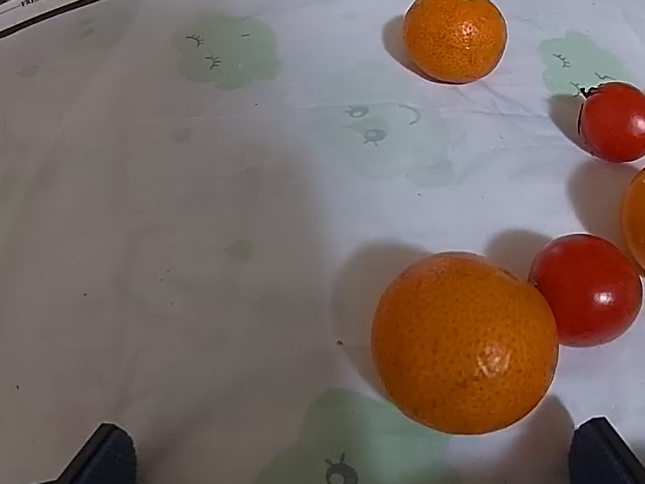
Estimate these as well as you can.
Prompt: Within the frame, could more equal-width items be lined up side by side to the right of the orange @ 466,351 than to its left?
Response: no

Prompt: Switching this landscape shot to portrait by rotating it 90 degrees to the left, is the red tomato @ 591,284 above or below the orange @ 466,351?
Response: above

